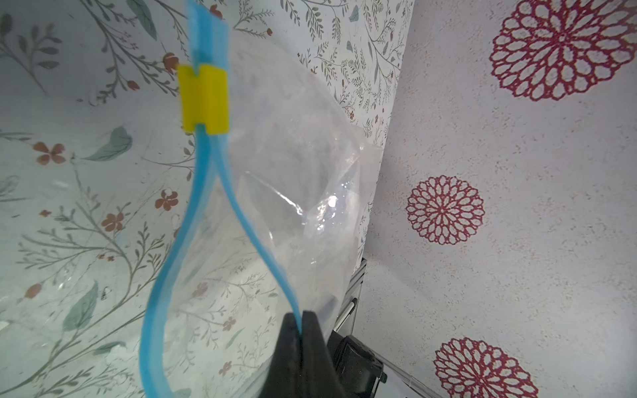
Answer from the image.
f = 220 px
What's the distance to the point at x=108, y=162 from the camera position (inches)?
5.6
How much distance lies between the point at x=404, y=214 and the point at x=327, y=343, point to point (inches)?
15.4
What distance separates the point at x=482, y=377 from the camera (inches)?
22.6
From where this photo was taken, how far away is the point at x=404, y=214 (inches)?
25.2
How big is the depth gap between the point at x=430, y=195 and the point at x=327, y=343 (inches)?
6.4
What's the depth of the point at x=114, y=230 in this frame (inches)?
6.1
